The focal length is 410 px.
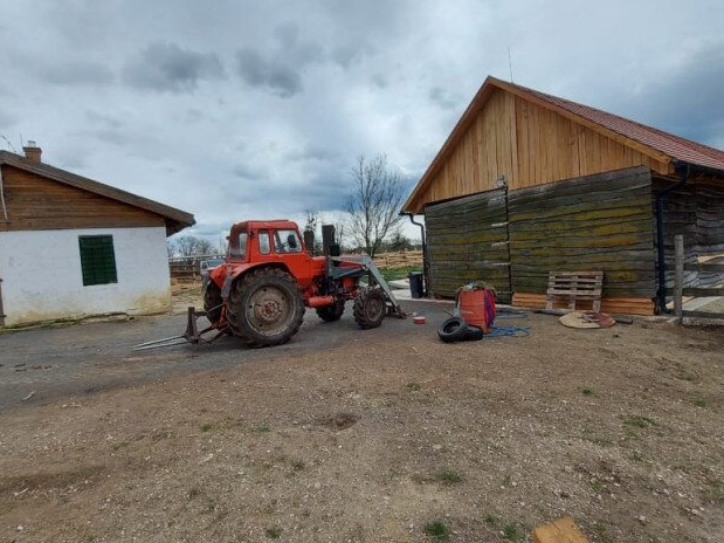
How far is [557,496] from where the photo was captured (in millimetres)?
2545

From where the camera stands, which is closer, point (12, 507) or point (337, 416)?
point (12, 507)

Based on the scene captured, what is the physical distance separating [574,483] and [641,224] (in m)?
6.76

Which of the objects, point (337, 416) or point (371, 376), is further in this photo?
point (371, 376)

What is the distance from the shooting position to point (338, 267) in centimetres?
830

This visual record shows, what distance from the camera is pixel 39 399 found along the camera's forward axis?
14.8 feet

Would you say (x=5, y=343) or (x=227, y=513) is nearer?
(x=227, y=513)

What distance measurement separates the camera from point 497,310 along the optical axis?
959 cm

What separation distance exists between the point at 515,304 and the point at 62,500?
9325 millimetres

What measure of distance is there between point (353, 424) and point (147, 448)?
5.49 feet

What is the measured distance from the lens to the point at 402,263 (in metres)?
27.2

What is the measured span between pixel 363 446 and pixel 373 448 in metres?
0.09

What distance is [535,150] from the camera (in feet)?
30.6

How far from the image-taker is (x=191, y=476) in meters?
2.77

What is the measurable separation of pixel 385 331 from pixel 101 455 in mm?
5081

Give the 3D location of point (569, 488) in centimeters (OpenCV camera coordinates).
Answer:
(129, 136, 263)

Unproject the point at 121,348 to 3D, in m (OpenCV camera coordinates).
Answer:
(-4.28, 1.36, 7.07)

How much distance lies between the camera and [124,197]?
1073cm

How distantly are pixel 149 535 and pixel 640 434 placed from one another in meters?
3.54

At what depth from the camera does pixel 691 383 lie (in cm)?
445

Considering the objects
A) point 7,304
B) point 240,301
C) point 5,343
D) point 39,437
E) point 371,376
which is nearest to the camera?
point 39,437

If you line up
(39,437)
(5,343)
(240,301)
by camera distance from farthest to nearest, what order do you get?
1. (5,343)
2. (240,301)
3. (39,437)

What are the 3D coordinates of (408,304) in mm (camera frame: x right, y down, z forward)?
(1274, 929, 11419)
